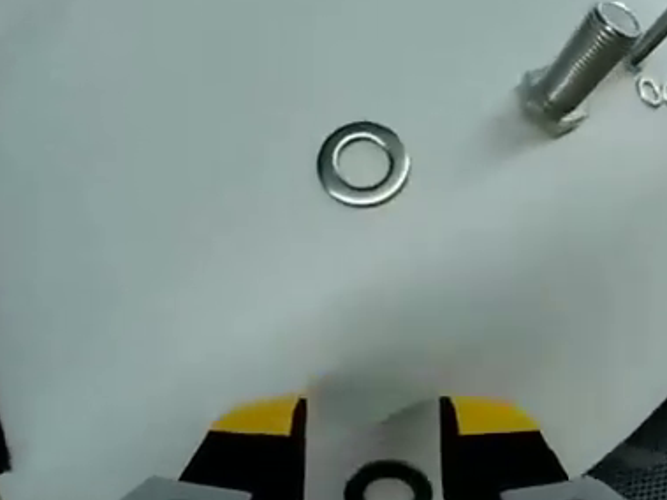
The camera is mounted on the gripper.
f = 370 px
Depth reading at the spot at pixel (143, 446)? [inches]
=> 5.7 inches
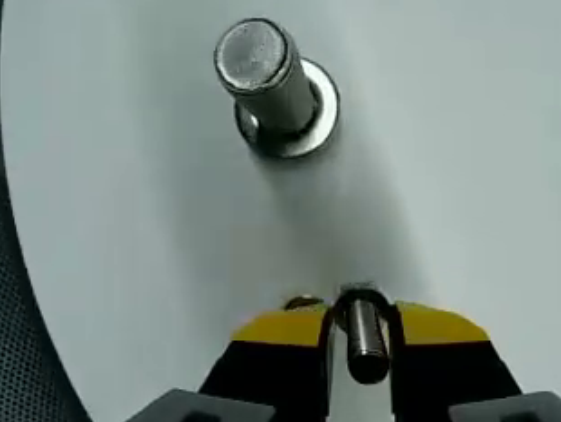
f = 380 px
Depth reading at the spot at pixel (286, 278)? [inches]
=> 5.7 inches
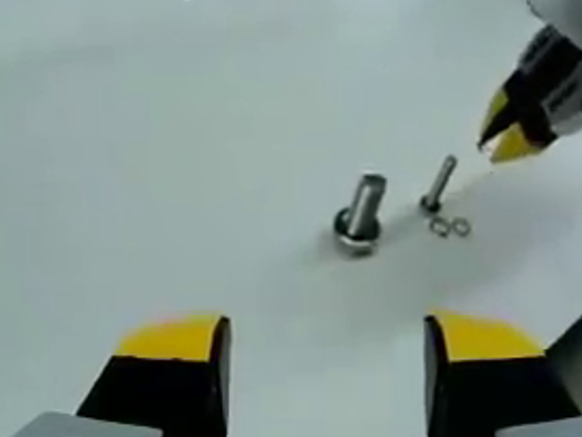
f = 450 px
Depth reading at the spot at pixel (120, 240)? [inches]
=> 12.6 inches
